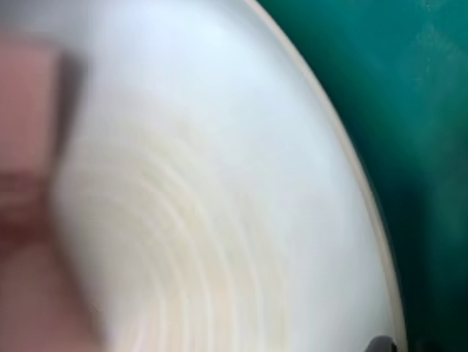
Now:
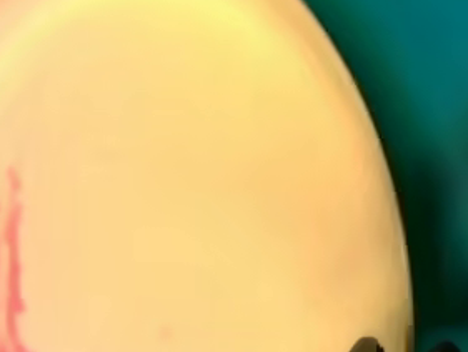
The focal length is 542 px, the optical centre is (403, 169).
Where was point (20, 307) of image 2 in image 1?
out of view
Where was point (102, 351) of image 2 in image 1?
out of view
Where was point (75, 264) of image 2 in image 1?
out of view
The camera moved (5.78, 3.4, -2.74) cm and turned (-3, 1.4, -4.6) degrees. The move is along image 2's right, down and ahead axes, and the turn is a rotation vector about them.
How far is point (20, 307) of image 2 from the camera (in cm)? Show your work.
In image 1: out of view, so can't triangulate
Estimated depth ≈ 14.2 cm
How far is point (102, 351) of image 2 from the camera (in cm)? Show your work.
In image 1: out of view, so can't triangulate
Estimated depth ≈ 13.2 cm
